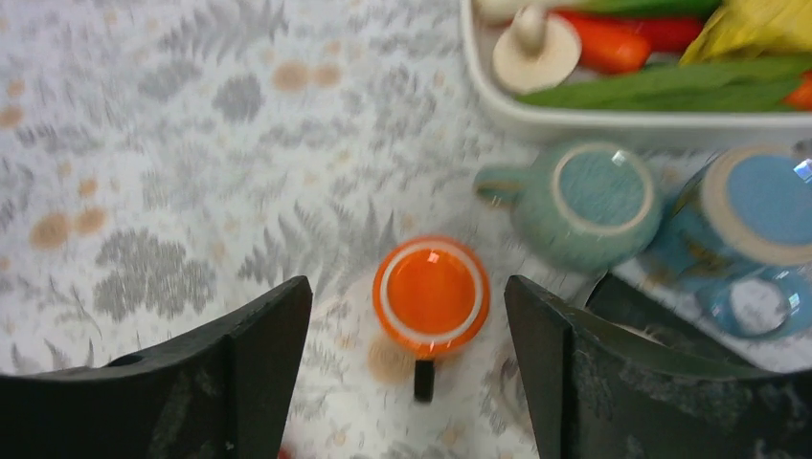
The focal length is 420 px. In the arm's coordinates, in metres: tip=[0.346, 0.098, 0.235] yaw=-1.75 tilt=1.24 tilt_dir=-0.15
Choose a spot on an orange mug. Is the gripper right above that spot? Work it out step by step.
Orange mug: at (430, 286)
Going straight down, the gripper lands at: (427, 333)
Gap right in the image ≈ 0.003 m
Gap up in the image ≈ 0.031 m
Image right, in the arm's axes = (cos(yaw), sin(yaw)) = (cos(-1.75), sin(-1.75)) = (-0.178, -0.984)
Image up, in the arm's axes = (-sin(yaw), cos(yaw)) = (0.984, -0.178)
Move = gap right × image right + gap up × image up = 0.003 × (-0.178, -0.984) + 0.031 × (0.984, -0.178) = (0.030, -0.008) m
Target = tip + move = (0.346, 0.098) + (0.030, -0.008) = (0.376, 0.090) m
Distance to move = √(0.030² + (-0.008)²) = 0.031 m
Lined up (within 0.02 m)? 0.031 ≥ 0.02, so no
